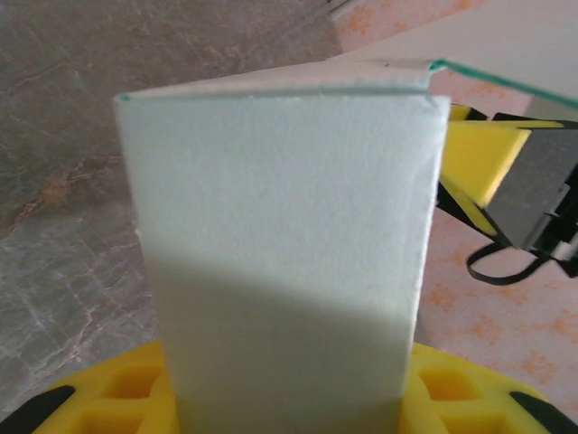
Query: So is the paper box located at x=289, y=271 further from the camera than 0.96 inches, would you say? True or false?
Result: true
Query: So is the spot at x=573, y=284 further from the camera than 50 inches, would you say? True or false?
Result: false
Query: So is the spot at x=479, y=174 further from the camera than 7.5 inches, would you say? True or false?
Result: false
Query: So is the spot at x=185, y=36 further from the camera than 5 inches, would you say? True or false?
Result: true
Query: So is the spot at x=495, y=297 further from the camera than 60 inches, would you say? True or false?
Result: false
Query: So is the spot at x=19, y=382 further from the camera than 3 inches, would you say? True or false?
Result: true
